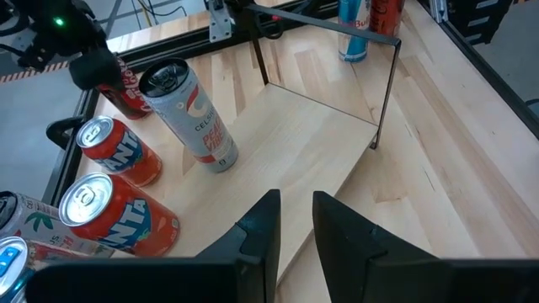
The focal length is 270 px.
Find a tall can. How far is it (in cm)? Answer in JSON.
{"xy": [174, 95], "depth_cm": 26.2}
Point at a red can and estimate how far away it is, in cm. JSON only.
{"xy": [111, 214], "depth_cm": 24.9}
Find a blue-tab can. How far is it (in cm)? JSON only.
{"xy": [350, 50], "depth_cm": 48.4}
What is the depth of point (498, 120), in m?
0.39
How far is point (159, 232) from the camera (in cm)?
30.8
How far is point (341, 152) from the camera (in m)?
0.36
